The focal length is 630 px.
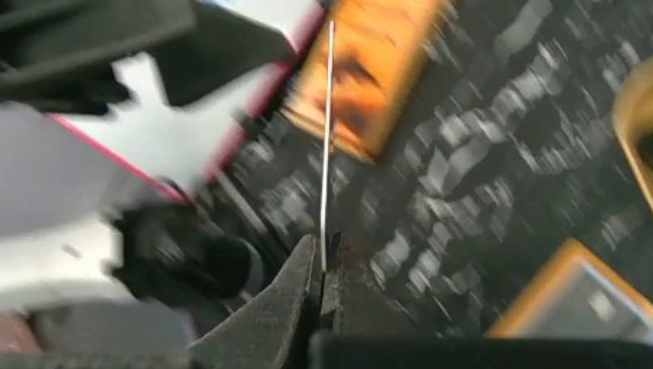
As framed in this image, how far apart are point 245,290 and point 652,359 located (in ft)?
1.880

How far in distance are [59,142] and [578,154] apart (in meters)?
0.624

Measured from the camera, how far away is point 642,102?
1.237 feet

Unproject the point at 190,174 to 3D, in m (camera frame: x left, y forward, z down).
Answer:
(0.148, 0.692, -0.011)

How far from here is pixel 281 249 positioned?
61.1 centimetres

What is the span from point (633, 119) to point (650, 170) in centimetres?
3.3

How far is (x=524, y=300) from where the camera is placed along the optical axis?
0.428 meters

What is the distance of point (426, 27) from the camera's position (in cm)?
54.8

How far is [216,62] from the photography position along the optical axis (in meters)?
0.318

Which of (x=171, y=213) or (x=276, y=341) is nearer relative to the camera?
(x=276, y=341)

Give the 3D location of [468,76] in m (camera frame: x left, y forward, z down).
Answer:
(-0.119, 0.514, -0.090)

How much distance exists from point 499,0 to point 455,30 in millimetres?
45

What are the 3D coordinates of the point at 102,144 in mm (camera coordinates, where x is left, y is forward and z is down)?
(240, 684, -44)

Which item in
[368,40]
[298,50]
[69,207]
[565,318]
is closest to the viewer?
[565,318]

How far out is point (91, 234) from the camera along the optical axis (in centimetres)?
52.1

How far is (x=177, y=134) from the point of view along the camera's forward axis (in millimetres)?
679

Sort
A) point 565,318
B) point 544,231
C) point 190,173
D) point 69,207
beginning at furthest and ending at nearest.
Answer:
point 69,207 → point 190,173 → point 544,231 → point 565,318

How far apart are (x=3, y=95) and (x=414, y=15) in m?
0.382

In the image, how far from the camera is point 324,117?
585mm

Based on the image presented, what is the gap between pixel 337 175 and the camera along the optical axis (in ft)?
1.918

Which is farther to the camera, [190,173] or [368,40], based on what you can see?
[190,173]

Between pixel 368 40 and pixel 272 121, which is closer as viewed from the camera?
pixel 368 40

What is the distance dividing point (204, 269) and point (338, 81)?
21.0 centimetres
